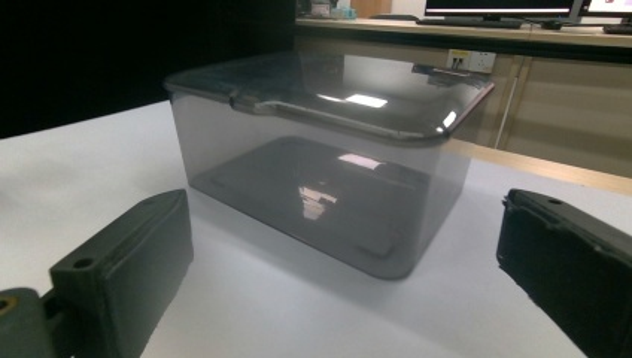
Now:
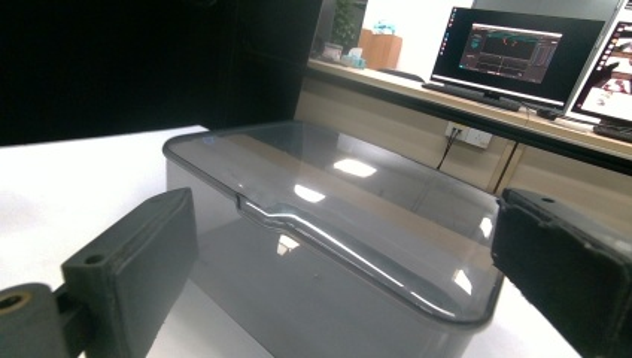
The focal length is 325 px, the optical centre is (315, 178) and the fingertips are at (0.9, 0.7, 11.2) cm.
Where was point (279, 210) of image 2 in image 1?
[267, 100]
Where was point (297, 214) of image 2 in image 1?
[283, 99]
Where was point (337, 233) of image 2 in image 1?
[320, 106]
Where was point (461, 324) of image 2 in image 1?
[431, 140]
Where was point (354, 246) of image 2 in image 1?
[334, 111]
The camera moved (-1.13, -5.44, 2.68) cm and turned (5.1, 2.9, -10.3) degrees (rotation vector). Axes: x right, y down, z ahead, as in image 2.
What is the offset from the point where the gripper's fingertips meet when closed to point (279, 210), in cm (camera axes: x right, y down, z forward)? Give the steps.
Same point in image 1: (267, 100)
Lens distortion: small
Without the rotation = (267, 100) rotated by (-5.1, -2.9, 10.3) degrees = (263, 121)
Shift in y = 121 - 210 = -89 px
Pixels from centre = 121 - 178 = -57 px
Depth = (focal length * move down - pixels from centre * move ahead) / shift = (325 * (-5.44) - (-57) * 2.68) / (-89) = (-1768 - (-152.76)) / (-89) = -1615.24 / (-89) = 18.1 cm
Right of the camera = (x - centre x) * depth / focal length = (279 - 315) * 18.1 / 325 = -2.0 cm
Down from the camera = (y - centre y) * depth / focal length = (210 - 178) * 18.1 / 325 = 1.8 cm
Offset = (right, down, depth) - fingertips = (-2.0, 1.8, 18.1) - (0.9, 0.7, 11.2) = (-2.9, 1.1, 6.9) cm
Would the fingertips close on that exact spot? no
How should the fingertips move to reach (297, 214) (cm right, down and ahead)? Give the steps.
Same point in image 1: (283, 99)
Lens distortion: small
Without the rotation = (283, 99) rotated by (-5.1, -2.9, 10.3) degrees = (279, 123)
Shift in y = 123 - 214 = -91 px
Pixels from centre = 123 - 178 = -55 px
Depth = (focal length * move down - pixels from centre * move ahead) / shift = (325 * (-5.44) - (-55) * 2.68) / (-91) = (-1768 - (-147.4)) / (-91) = -1620.6 / (-91) = 17.8 cm
Right of the camera = (x - centre x) * depth / focal length = (297 - 315) * 17.8 / 325 = -1.0 cm
Down from the camera = (y - centre y) * depth / focal length = (214 - 178) * 17.8 / 325 = 2.0 cm
Offset = (right, down, depth) - fingertips = (-1.0, 2.0, 17.8) - (0.9, 0.7, 11.2) = (-1.9, 1.3, 6.6) cm
Would the fingertips close on that exact spot? no
